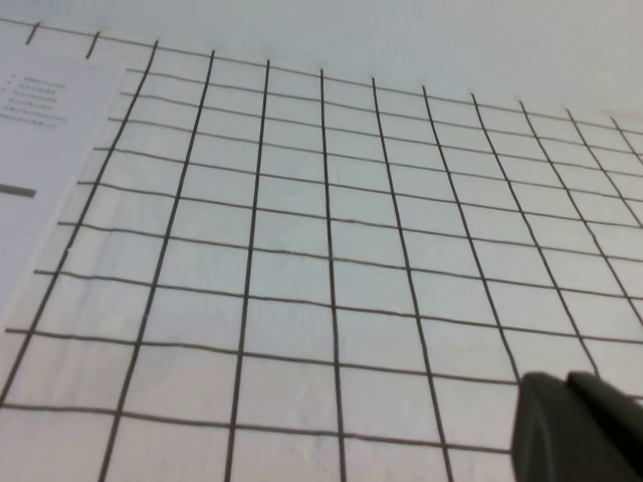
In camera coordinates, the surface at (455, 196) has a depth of 0.476 meters.
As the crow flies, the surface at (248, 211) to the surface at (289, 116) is 0.137 meters.
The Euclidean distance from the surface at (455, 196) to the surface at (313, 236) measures 0.137 meters.
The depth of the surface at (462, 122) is 0.573 meters.
